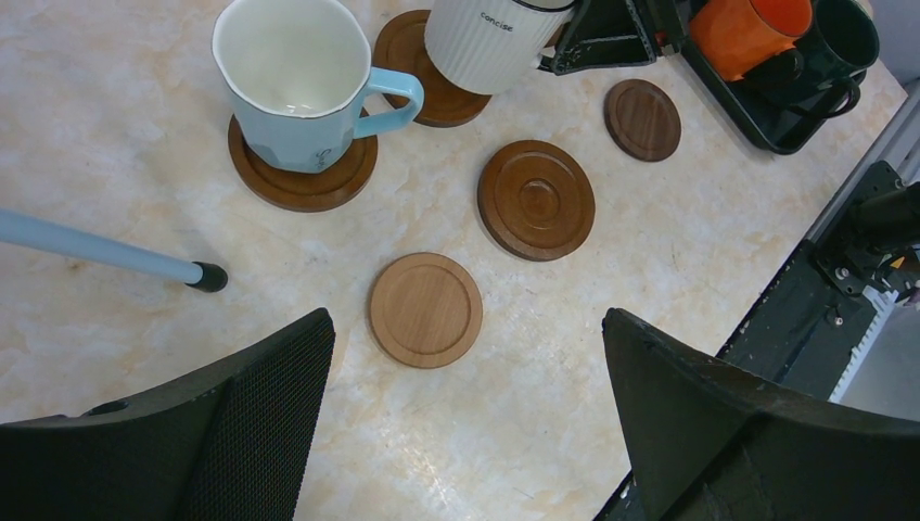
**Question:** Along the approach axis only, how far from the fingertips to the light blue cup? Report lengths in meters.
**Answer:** 0.214

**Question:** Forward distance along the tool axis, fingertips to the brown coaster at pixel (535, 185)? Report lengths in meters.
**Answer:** 0.239

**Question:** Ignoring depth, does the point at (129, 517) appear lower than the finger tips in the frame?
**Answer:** yes

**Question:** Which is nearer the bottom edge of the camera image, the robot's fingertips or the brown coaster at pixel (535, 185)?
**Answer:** the robot's fingertips

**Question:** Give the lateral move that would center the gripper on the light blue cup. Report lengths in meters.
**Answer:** left: 0.114

